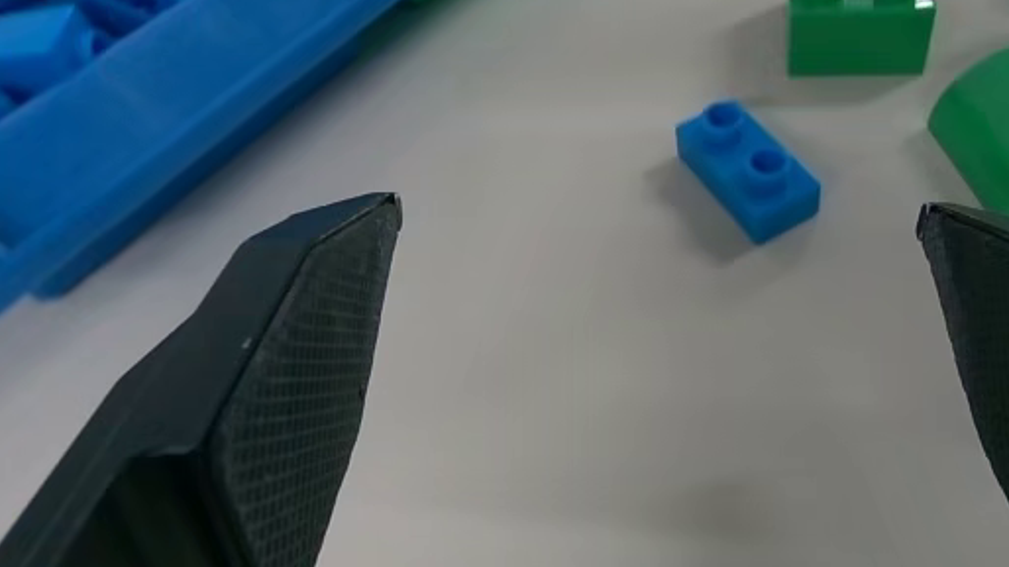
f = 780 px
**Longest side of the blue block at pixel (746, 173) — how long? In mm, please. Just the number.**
30

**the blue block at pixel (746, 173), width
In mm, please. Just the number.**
17

